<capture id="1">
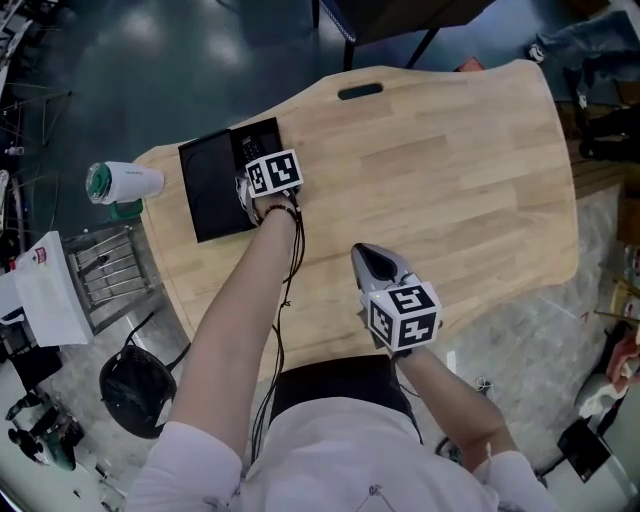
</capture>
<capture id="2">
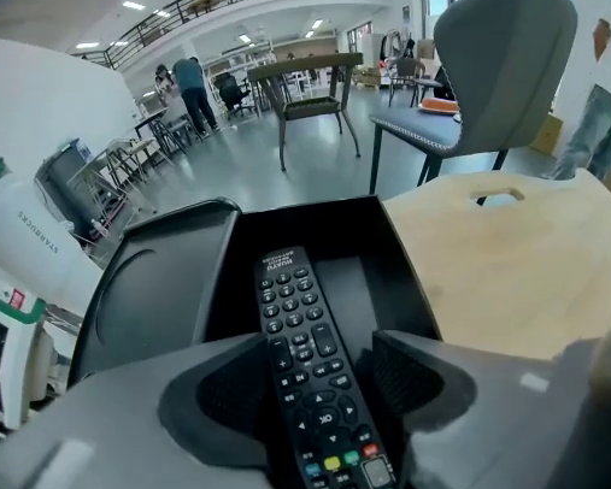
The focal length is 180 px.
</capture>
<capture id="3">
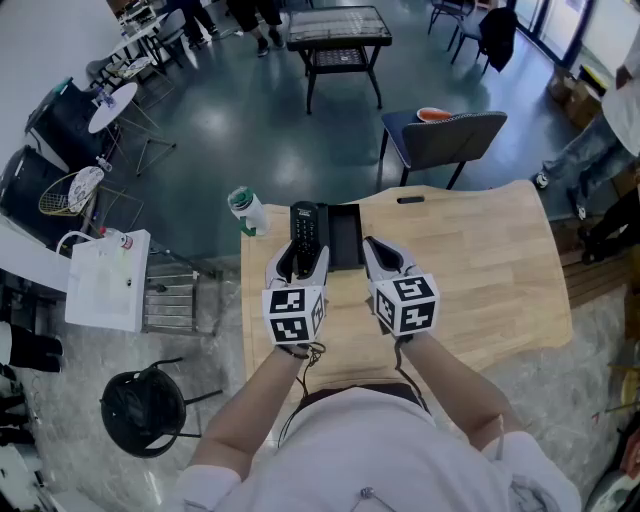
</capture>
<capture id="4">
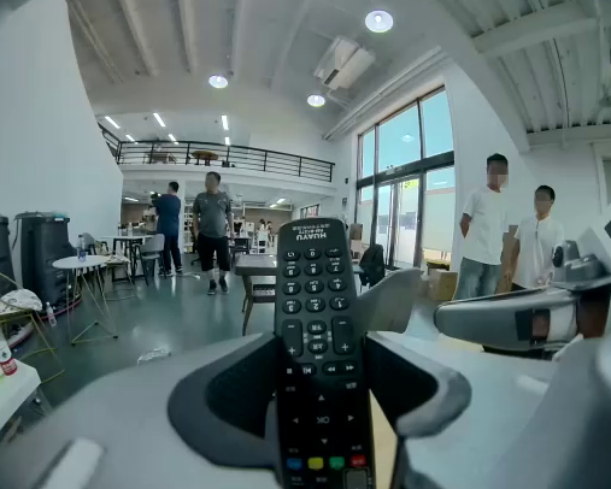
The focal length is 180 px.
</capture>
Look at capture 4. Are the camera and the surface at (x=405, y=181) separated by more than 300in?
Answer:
No
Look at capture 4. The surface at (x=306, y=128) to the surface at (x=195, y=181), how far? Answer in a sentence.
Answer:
The actual distance between the surface at (x=306, y=128) and the surface at (x=195, y=181) is close to 160.2in.
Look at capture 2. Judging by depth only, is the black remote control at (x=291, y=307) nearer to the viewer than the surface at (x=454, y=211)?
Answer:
Yes
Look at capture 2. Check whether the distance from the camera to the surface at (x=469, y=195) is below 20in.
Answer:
Yes
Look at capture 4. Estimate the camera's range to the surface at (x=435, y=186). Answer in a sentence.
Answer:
Seen from the camera, the surface at (x=435, y=186) lies at a depth of 123.7in.
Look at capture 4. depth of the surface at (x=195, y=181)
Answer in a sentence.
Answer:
In camera coordinates, the surface at (x=195, y=181) has a depth of 196.9in.
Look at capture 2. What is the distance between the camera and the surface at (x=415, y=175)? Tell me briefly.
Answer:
From the lens, the surface at (x=415, y=175) is about 37.0in away.
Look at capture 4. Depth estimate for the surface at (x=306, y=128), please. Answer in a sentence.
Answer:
The distance from the camera to the surface at (x=306, y=128) is 228.9in.
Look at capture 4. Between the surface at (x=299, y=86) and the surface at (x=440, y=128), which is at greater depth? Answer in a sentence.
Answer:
As for the surface at (x=299, y=86) and the surface at (x=440, y=128), the farther away is the surface at (x=299, y=86).
